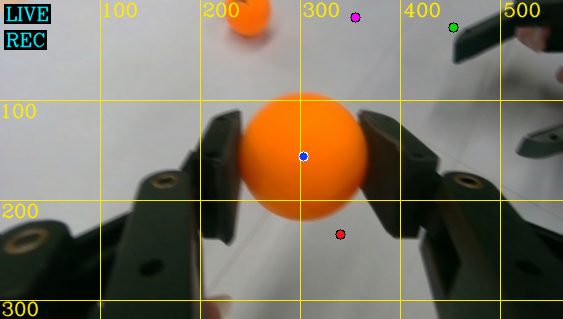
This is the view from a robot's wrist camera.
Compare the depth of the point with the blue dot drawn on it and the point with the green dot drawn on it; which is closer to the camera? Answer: the point with the blue dot drawn on it
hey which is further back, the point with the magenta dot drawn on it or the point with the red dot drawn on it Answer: the point with the magenta dot drawn on it
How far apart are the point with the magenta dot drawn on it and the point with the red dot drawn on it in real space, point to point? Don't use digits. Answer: twenty-two centimetres
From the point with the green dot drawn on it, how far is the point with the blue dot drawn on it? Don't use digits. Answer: thirty centimetres
